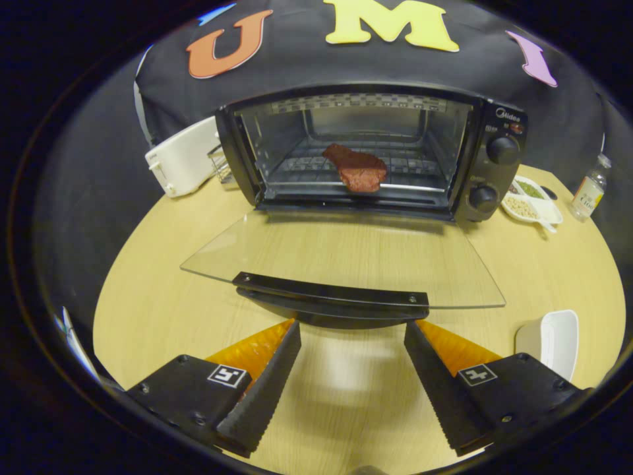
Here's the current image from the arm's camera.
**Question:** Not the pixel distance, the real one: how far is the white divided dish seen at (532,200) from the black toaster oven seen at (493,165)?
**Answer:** 23.4cm.

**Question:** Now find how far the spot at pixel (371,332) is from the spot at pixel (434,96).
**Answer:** 26.3cm.

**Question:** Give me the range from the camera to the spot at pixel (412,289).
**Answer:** 19.6cm.

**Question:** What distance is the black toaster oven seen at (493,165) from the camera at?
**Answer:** 15.0cm.

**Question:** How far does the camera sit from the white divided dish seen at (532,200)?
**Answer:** 23.2cm.

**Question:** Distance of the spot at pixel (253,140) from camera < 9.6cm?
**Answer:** No.

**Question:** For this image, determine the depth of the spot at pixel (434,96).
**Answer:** 13.0cm.

